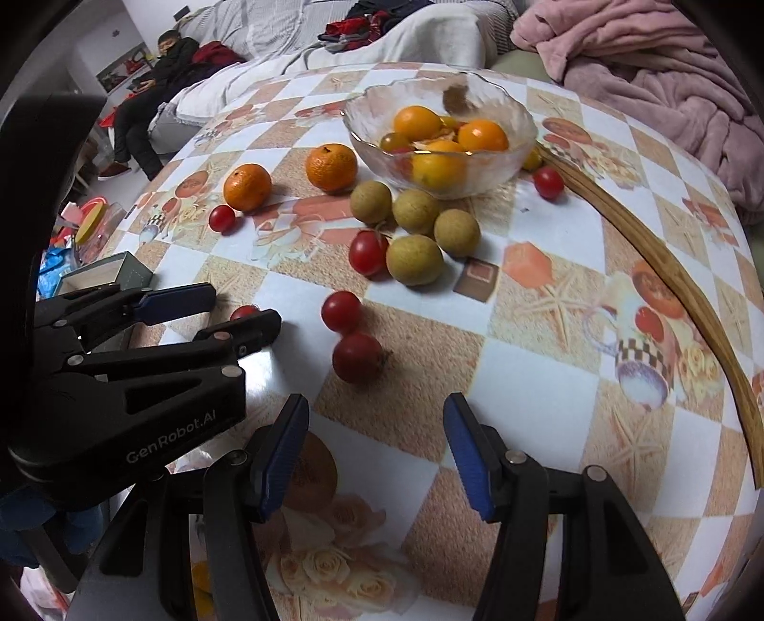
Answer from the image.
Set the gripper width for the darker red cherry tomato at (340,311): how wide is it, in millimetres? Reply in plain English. The true width of the darker red cherry tomato at (340,311) is 19 millimetres.
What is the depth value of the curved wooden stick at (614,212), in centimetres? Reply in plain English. The distance from the camera to the curved wooden stick at (614,212) is 14.0 centimetres.
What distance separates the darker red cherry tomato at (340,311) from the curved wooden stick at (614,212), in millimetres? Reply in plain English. The 3D distance between the darker red cherry tomato at (340,311) and the curved wooden stick at (614,212) comes to 194 millimetres.
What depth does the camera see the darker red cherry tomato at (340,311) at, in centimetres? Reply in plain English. Measured from the camera, the darker red cherry tomato at (340,311) is 13.5 centimetres away.
